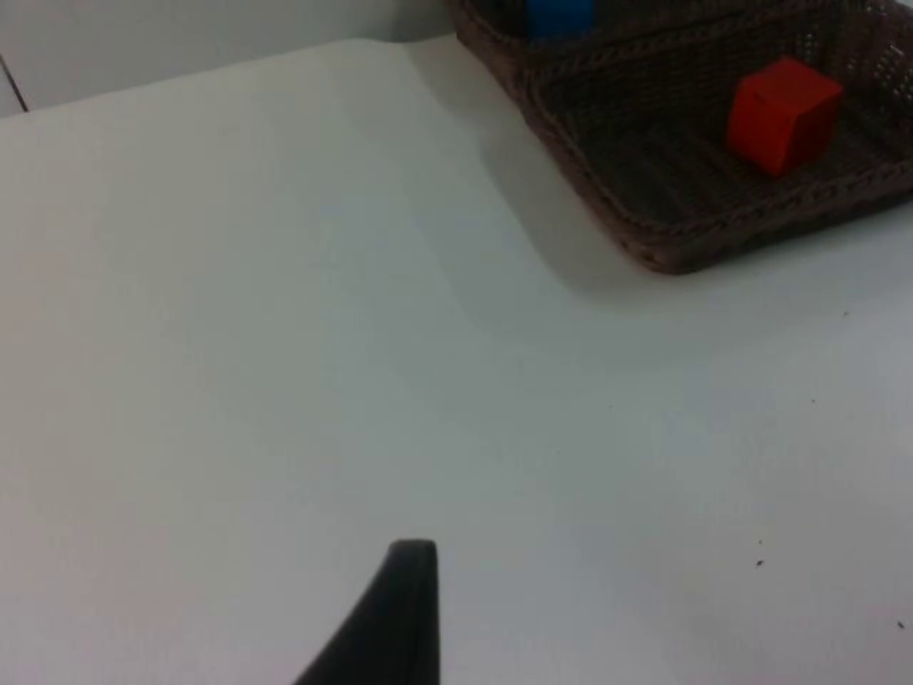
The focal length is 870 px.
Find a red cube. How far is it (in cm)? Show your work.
Pixel: (781, 116)
Edges: (735, 93), (828, 140)
Size in pixels = sqrt((828 - 735)^2 + (140 - 93)^2) = 104 px
Real size ≈ 7.0 cm
Depth = focal length * real size / size in pixels = 870 * 7.0 / 104 = 58.6 cm
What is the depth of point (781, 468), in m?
0.46
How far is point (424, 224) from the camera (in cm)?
59.4
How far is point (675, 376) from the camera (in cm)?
50.1
